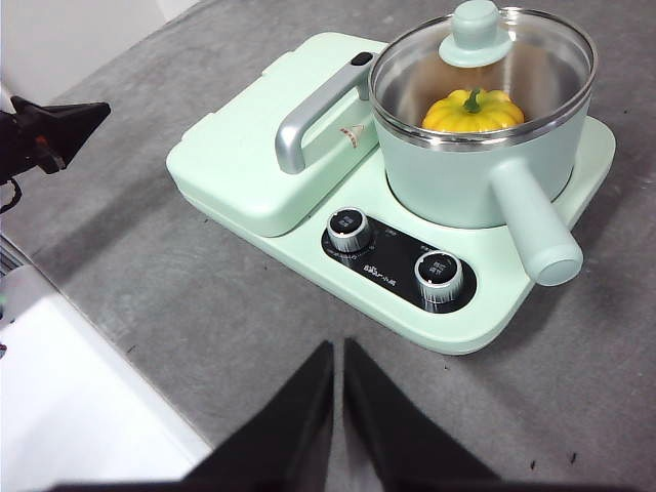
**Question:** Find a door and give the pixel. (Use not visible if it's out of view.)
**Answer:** not visible

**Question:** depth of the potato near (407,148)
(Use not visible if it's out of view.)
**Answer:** not visible

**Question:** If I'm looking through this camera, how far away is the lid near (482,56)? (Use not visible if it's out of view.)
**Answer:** 31.5 cm

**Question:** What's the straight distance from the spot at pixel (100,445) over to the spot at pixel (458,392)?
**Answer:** 28.9 cm

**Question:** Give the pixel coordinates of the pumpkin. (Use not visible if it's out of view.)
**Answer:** (472,112)

